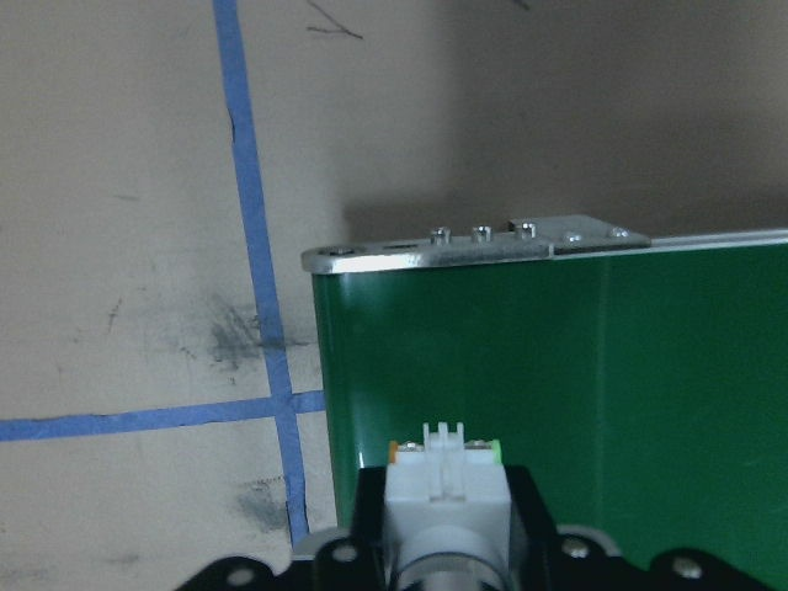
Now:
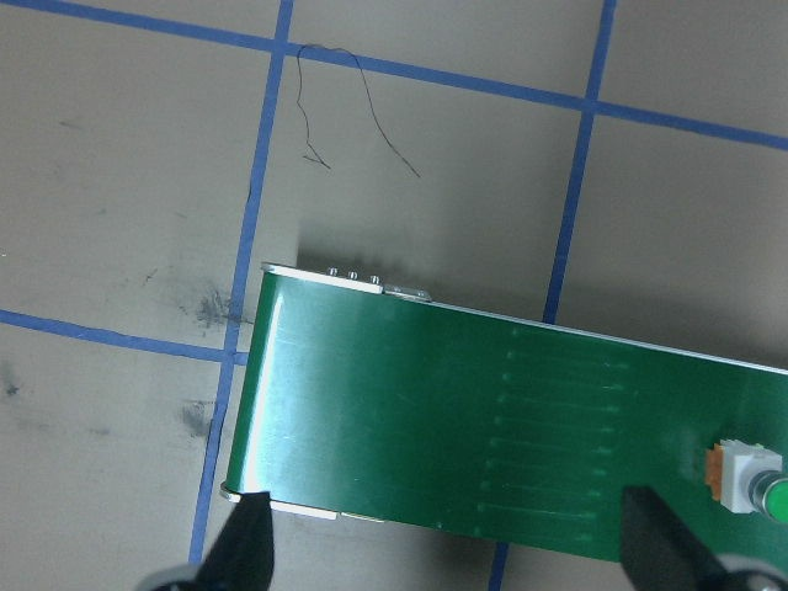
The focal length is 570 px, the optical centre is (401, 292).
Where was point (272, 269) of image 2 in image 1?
[331, 264]
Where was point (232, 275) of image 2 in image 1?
[247, 275]
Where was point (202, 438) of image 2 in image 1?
[281, 531]
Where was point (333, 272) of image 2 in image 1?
[442, 237]
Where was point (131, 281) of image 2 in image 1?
[86, 329]
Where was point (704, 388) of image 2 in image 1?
out of view
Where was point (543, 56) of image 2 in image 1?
out of view
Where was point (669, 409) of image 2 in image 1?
out of view
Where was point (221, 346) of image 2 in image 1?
[266, 392]
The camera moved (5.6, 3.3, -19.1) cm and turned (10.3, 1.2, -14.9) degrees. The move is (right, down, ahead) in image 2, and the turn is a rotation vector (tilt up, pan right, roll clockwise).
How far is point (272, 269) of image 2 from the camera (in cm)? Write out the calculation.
Same point in image 1: (331, 264)
Lens distortion: small
Corrected for the turn = (331, 264) rotated by (-10.3, -1.2, 14.9) degrees = (315, 347)
Shift in y = 347 − 269 = 78 px
Pixels from centre = 347 − 292 = 55 px
Depth = (focal length × move down − pixels from centre × move ahead) / shift = (570 × 3.3 − 55 × (-19.1)) / 78 = (1881 − (-1050.5)) / 78 = 2931.5 / 78 = 37.6 cm
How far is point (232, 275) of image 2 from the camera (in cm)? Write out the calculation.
Same point in image 1: (247, 275)
Lens distortion: small
Corrected for the turn = (247, 275) rotated by (-10.3, -1.2, 14.9) degrees = (230, 336)
Shift in y = 336 − 275 = 61 px
Pixels from centre = 336 − 292 = 44 px
Depth = (focal length × move down − pixels from centre × move ahead) / shift = (570 × 3.3 − 44 × (-19.1)) / 61 = (1881 − (-840.4)) / 61 = 2721.4 / 61 = 44.6 cm
